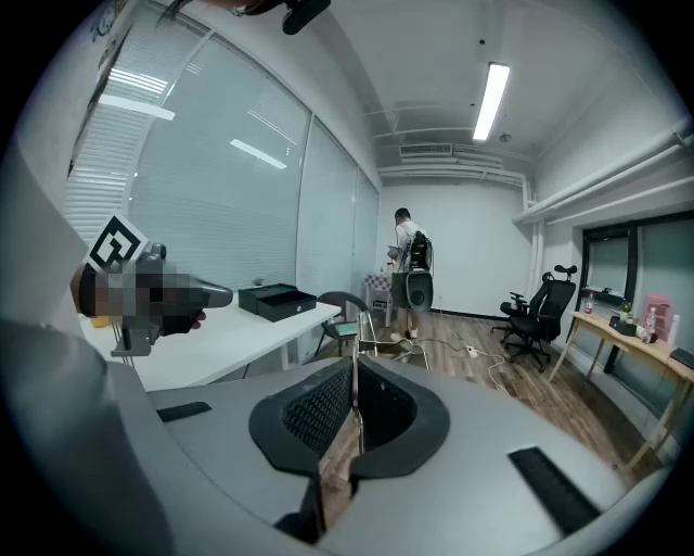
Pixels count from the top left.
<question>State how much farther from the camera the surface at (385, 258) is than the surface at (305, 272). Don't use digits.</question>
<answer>one hundred ninety-six centimetres</answer>
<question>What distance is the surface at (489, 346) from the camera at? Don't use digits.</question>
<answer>one hundred seventy-one centimetres</answer>
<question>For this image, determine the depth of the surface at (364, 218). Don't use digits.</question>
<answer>two hundred sixty-five centimetres</answer>
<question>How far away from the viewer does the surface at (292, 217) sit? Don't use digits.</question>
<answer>one hundred twenty centimetres</answer>
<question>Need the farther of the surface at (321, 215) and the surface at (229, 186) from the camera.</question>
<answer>the surface at (321, 215)</answer>
